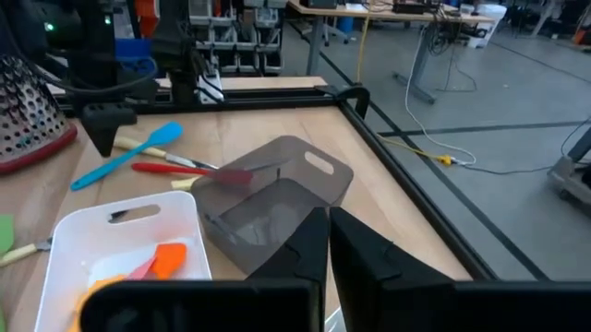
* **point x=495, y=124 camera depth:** 2.72 m
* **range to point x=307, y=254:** 0.07 m
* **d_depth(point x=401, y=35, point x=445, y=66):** 1.30 m
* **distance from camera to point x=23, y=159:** 0.46 m
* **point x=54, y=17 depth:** 0.32 m
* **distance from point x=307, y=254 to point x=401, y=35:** 5.86 m
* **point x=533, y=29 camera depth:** 5.23 m
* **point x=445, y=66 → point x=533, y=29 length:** 2.89 m
